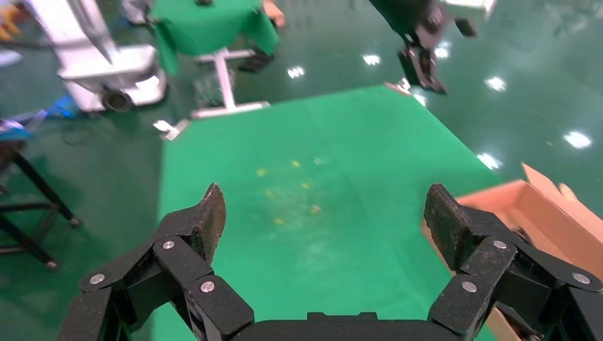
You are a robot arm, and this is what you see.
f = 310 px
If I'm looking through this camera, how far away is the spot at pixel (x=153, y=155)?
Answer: 5.5 feet
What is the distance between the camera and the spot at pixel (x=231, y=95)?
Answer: 6.3 feet
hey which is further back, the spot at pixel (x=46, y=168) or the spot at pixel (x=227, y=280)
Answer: The spot at pixel (x=46, y=168)
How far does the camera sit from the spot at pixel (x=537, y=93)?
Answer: 6.1 feet
